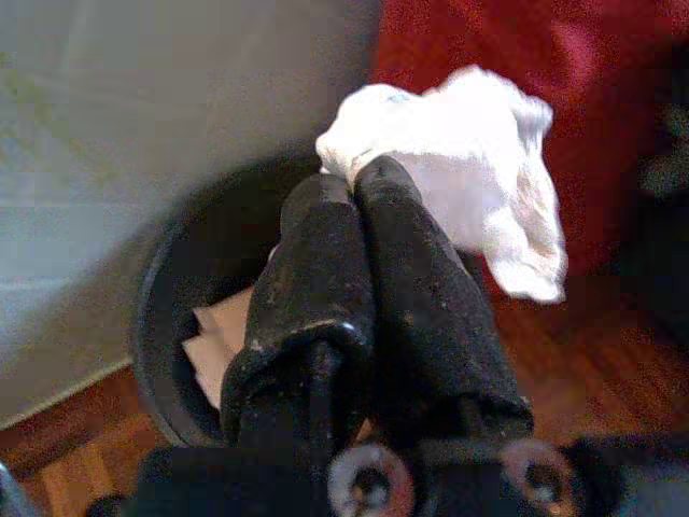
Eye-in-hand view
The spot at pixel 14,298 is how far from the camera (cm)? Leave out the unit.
36.4
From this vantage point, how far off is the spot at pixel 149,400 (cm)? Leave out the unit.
34.1
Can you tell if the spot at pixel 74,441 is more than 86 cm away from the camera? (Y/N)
N.
